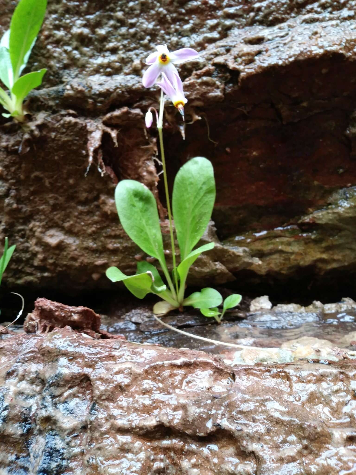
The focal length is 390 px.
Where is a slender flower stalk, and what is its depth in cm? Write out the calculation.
Pixel: (178, 100)
Endpoints: (164, 44), (176, 297)
Size in the image = √((176 − 164)² + (297 − 44)²) = 253 px
True size ≈ 12.0 cm
Depth = focal length × true size ÷ size in the image = 390 × 12.0 ÷ 253 = 18.5 cm
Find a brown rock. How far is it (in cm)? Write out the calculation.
Pixel: (63, 319)
Endpoints: (28, 314), (124, 338)
Size in the image = √((124 − 28)² + (338 − 314)²) = 99 px
True size ≈ 4.3 cm
Depth = focal length × true size ÷ size in the image = 390 × 4.3 ÷ 99 = 16.9 cm
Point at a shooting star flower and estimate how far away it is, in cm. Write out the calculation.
Pixel: (165, 63)
Endpoints: (142, 78), (194, 49)
Size in the image = √((194 − 142)² + (78 − 49)²) = 60 px
True size ≈ 2.9 cm
Depth = focal length × true size ÷ size in the image = 390 × 2.9 ÷ 60 = 18.9 cm
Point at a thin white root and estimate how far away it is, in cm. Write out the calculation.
Pixel: (207, 339)
Endpoints: (154, 316), (275, 348)
Size in the image = √((275 − 154)² + (348 − 316)²) = 125 px
True size ≈ 6.3 cm
Depth = focal length × true size ÷ size in the image = 390 × 6.3 ÷ 125 = 19.7 cm
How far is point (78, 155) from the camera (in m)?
0.224
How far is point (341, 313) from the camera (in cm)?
21.9
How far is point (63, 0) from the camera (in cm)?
22.6
